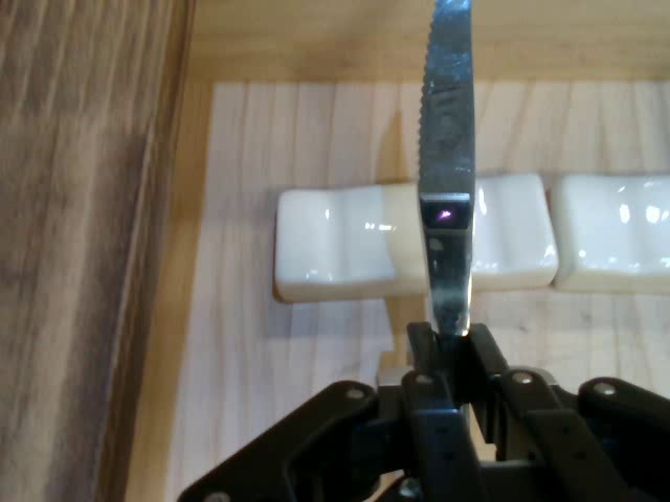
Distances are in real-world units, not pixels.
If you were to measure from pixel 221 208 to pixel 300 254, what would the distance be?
51 mm

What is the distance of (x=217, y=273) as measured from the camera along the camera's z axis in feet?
0.864

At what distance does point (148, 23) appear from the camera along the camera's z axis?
0.560 ft

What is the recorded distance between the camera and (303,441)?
115 mm

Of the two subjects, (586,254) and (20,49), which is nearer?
(20,49)

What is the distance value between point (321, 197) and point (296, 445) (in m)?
0.148

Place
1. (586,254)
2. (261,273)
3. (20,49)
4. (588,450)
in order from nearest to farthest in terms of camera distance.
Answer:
1. (588,450)
2. (20,49)
3. (586,254)
4. (261,273)

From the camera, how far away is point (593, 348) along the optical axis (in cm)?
24.0

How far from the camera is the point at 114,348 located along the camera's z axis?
143mm

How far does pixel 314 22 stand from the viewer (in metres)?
0.247

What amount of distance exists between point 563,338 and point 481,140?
0.089 m

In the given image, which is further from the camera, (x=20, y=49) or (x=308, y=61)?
(x=308, y=61)

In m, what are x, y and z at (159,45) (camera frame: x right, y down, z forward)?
(-0.046, -0.054, 0.168)

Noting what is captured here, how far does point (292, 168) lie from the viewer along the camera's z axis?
0.275 metres

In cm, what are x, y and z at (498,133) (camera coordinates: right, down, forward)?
(6.9, -5.0, 27.1)

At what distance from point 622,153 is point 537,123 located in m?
0.036

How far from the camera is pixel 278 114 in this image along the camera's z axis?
0.929 feet

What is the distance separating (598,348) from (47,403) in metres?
0.190

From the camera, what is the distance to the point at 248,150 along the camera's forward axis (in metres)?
0.279

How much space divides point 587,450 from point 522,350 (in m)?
0.143

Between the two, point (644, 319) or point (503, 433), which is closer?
point (503, 433)

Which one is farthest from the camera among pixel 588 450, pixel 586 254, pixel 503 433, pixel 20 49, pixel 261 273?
pixel 261 273

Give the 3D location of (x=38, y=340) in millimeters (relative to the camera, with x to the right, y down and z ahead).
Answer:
(-67, 21, 145)
